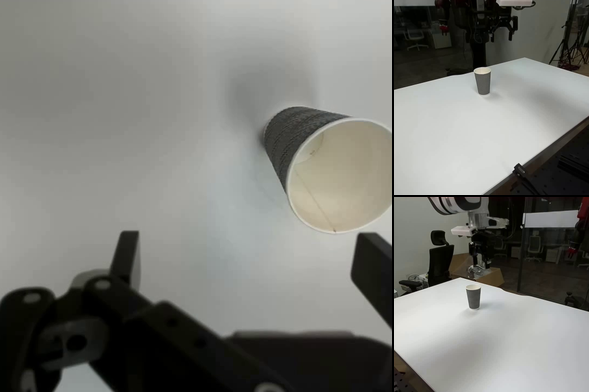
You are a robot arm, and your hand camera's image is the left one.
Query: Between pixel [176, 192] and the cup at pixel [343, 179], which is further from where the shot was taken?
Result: pixel [176, 192]
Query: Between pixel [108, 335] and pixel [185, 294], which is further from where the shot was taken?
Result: pixel [185, 294]
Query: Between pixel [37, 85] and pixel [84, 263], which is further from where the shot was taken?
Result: pixel [84, 263]
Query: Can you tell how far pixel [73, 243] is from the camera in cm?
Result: 44.7
